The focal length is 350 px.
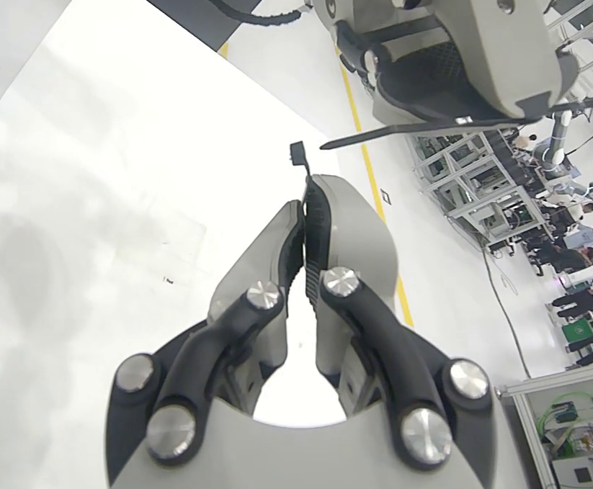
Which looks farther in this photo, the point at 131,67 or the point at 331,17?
the point at 131,67

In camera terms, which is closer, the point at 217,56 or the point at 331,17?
the point at 331,17

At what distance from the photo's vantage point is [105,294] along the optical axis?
33.7 centimetres

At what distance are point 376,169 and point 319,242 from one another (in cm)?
306.1

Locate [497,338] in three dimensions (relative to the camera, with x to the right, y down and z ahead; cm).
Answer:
(195.5, 89.5, 341.7)

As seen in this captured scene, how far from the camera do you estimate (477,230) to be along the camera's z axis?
4433 millimetres

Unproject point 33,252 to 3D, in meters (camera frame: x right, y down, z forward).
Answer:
(-0.232, 0.008, 0.301)

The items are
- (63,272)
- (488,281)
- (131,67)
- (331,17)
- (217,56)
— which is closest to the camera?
(331,17)

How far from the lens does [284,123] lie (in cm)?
73.2

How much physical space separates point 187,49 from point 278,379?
55.9 centimetres

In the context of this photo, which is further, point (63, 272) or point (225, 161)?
point (225, 161)

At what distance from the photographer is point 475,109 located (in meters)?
0.092

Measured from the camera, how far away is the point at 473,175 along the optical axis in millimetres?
3634

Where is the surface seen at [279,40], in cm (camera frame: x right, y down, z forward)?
(-11.4, -177.5, 280.7)

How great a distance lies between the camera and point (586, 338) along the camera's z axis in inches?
183.72

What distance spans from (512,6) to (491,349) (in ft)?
11.926

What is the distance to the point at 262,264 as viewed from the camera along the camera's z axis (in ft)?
0.332

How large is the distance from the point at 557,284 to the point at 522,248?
0.709 m

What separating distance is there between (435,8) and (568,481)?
3229 millimetres

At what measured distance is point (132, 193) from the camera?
1.302 ft

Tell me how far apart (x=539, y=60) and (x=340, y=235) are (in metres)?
0.070

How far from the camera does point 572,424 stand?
236.8cm

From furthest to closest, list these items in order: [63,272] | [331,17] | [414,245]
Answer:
[414,245] > [63,272] > [331,17]
